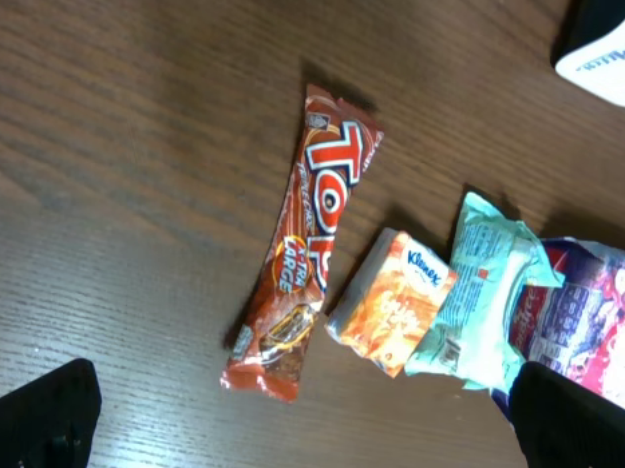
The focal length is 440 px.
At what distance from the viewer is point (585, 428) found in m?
0.07

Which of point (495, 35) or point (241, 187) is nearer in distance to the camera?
point (241, 187)

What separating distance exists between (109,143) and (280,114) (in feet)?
0.30

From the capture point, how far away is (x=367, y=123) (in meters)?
0.24

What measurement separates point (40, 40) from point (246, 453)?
257mm

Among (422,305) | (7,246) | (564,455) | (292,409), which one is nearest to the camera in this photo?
(564,455)

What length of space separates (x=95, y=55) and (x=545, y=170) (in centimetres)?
29.4

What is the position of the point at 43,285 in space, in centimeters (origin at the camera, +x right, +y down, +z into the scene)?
(-14.0, 2.7, 22.1)

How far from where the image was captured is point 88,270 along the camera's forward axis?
0.23 meters

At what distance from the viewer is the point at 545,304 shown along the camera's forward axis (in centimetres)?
28.1

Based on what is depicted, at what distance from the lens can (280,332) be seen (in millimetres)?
239

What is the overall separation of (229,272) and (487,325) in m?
0.15

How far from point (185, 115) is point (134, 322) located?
0.12 meters

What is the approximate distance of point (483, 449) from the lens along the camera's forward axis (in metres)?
0.33

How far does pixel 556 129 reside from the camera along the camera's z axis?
30.9cm

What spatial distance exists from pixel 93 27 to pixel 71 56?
18 mm

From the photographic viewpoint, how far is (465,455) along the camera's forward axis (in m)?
0.32

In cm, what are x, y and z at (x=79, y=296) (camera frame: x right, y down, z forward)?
(-12.4, 3.3, 22.7)

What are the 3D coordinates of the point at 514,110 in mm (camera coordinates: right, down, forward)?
(136, -84, 295)

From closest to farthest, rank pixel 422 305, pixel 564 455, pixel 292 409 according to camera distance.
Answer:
pixel 564 455, pixel 422 305, pixel 292 409

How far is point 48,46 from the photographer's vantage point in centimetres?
20.7

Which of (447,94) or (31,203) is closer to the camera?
(31,203)
